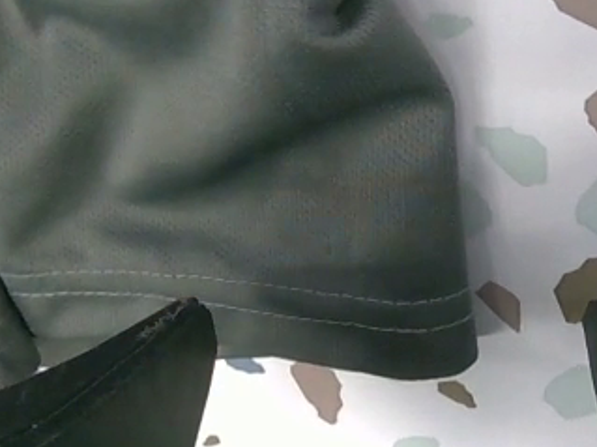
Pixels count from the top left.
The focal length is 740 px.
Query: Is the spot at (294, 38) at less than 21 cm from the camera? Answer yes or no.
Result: Yes.
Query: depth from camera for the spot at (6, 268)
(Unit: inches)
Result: I'd say 7.1 in.
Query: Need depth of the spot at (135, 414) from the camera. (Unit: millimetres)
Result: The camera is 112 mm from the spot at (135, 414).
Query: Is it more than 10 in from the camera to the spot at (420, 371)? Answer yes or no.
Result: No.
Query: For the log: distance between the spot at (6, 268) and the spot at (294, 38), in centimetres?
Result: Roughly 9.5 cm in a straight line.
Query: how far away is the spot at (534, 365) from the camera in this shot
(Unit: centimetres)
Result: It's about 16.3 cm away.
